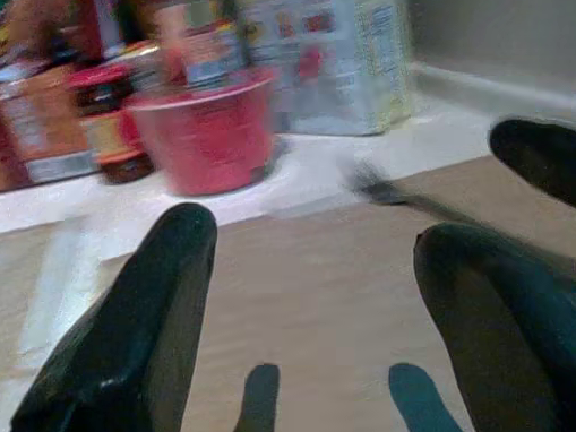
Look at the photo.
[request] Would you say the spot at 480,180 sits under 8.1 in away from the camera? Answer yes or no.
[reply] no
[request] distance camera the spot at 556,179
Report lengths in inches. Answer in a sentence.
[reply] The depth of the spot at 556,179 is 6.7 in.
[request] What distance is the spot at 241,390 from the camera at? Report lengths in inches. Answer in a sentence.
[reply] The z-distance from the camera to the spot at 241,390 is 7.6 in.
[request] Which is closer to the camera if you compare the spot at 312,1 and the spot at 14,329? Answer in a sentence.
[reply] Between the spot at 312,1 and the spot at 14,329, the lens is nearest to the spot at 14,329.
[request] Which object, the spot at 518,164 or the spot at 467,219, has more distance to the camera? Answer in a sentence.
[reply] Ranking the spot at 518,164 and the spot at 467,219 by depth, the farther comes out as the spot at 467,219.
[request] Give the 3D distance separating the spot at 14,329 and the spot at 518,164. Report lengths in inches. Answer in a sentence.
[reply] The segment joining the spot at 14,329 and the spot at 518,164 has a length of 10.8 in.
